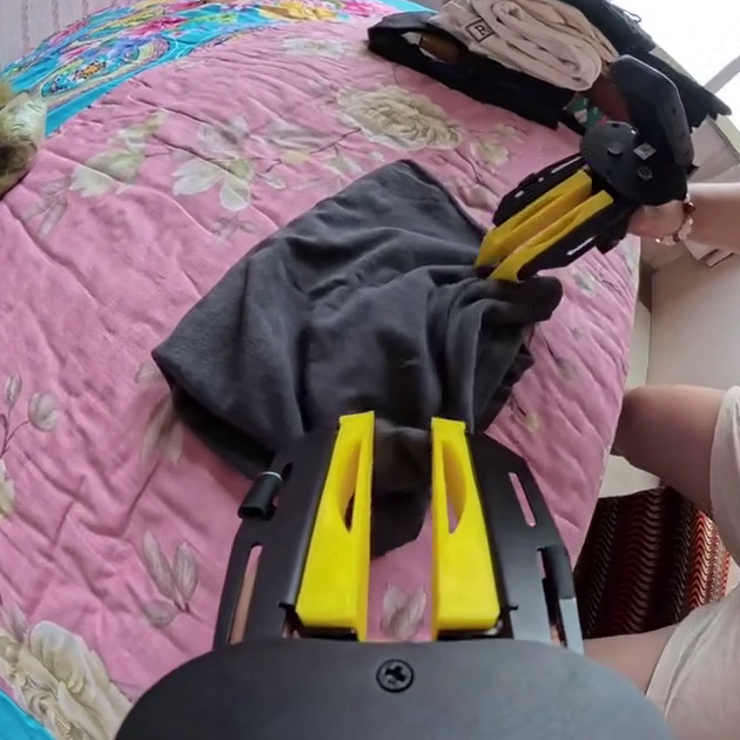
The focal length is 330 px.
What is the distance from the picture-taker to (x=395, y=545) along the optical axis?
0.192m

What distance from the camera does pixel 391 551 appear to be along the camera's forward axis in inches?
7.73

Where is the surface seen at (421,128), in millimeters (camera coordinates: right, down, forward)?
(60, -340, 396)

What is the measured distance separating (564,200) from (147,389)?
31.4 centimetres

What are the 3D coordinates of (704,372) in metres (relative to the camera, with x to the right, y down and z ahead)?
(1.280, -0.041, 0.863)

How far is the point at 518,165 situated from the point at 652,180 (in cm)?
30.9

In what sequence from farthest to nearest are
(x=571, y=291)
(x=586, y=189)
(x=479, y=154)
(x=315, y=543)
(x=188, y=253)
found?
(x=479, y=154), (x=571, y=291), (x=188, y=253), (x=586, y=189), (x=315, y=543)

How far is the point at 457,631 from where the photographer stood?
0.052 metres

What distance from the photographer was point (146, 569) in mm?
159

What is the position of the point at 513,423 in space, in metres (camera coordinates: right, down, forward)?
(0.119, 0.043, 0.256)

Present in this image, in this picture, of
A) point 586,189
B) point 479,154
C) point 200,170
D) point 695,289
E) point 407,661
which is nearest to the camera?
point 407,661

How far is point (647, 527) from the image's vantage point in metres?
0.389

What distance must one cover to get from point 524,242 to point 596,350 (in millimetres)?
189

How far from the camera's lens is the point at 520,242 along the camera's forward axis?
0.719 ft

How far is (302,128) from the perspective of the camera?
1.132ft

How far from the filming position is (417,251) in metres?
0.268

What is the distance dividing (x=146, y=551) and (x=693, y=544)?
0.719 metres

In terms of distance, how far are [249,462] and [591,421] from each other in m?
0.314

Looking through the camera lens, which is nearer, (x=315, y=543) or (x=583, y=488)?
(x=315, y=543)

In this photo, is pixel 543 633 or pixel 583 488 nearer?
pixel 543 633

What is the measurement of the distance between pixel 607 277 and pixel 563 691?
49.2 centimetres

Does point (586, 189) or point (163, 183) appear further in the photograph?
point (163, 183)

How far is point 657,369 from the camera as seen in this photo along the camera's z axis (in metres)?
1.138
